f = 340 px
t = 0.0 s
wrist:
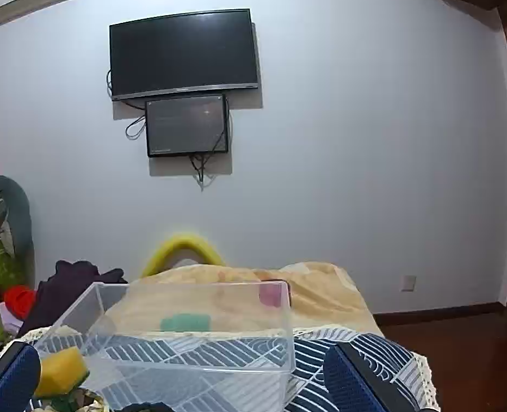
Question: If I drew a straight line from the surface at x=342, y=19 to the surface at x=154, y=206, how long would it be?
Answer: 1.45 m.

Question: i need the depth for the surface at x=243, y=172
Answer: 1.67 m.

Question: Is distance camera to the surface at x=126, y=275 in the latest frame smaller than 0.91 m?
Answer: No.

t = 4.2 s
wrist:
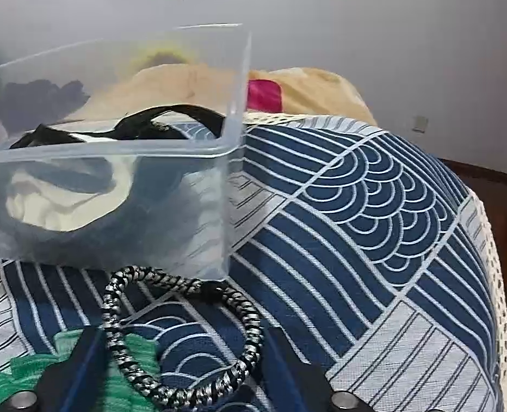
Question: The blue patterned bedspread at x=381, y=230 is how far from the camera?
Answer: 0.16 m.

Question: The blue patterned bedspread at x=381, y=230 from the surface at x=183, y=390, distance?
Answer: 0.12 m.

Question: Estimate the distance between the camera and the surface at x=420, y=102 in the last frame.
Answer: 1.53 m.

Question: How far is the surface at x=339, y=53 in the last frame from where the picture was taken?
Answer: 1.40 m.

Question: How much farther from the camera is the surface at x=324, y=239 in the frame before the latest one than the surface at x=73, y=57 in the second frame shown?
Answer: 1.51 m.

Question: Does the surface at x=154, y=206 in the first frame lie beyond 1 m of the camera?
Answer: Yes.

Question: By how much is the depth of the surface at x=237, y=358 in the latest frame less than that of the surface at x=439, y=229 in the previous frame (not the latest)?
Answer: 1.64 m.

